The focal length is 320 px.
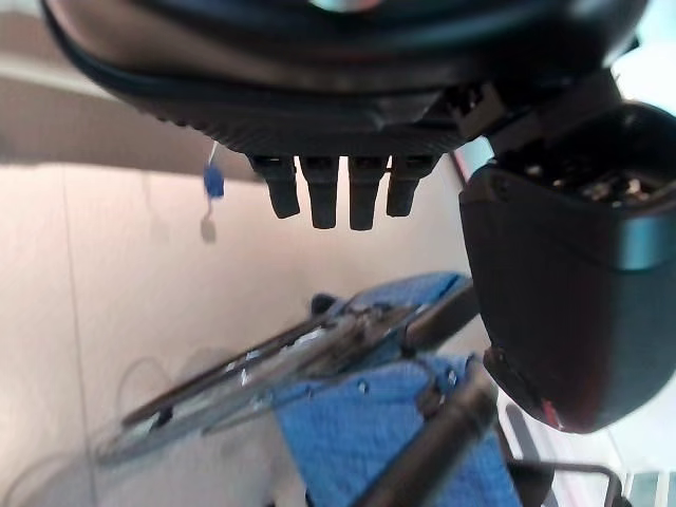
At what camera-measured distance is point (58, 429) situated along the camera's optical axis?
49.8cm

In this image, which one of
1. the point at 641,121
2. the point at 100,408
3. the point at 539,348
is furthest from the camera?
the point at 100,408

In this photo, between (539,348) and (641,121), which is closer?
(641,121)

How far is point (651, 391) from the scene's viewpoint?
61 millimetres

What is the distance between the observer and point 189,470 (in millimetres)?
581

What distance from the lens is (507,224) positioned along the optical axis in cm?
6.1

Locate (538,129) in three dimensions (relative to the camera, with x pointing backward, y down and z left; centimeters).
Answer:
(-5.0, -2.1, -2.8)

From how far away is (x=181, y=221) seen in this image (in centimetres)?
73.1

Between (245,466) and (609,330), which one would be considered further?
(245,466)

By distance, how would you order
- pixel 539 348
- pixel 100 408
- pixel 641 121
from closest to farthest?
pixel 641 121 → pixel 539 348 → pixel 100 408

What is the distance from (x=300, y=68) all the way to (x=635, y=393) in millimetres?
81

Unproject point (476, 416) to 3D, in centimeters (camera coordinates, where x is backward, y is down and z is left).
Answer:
(-21.2, 10.0, -8.1)

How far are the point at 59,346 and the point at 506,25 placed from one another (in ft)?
2.413

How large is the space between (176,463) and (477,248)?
0.709 m

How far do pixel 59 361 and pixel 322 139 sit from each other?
0.697 metres

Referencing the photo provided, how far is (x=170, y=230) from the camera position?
70.9 cm

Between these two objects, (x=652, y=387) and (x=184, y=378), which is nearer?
(x=652, y=387)

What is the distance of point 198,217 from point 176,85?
2.630 ft

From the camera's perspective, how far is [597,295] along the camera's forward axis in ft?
0.172

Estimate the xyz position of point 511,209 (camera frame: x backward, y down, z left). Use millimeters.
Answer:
(-59, -10, -29)

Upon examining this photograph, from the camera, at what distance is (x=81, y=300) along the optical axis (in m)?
0.573

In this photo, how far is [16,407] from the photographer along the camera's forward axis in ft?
1.568
